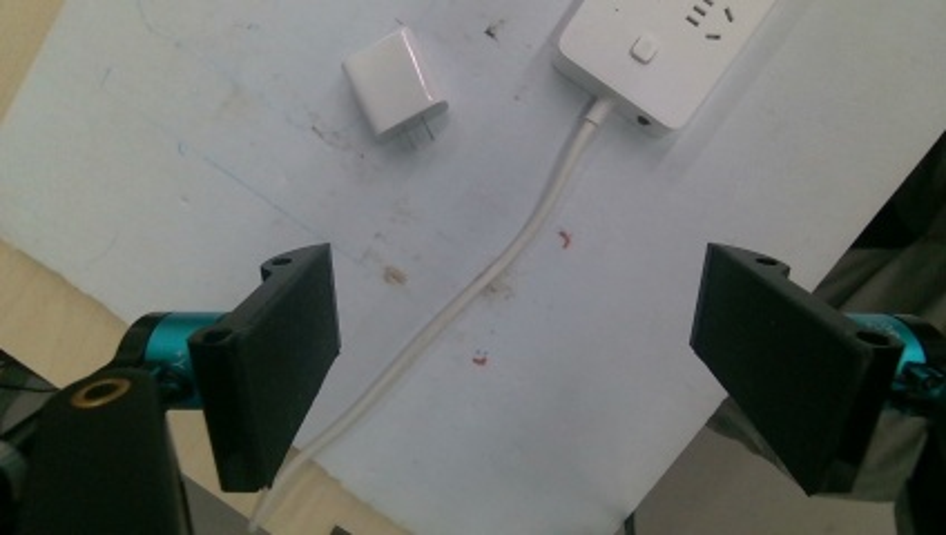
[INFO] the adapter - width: 4.4 cm
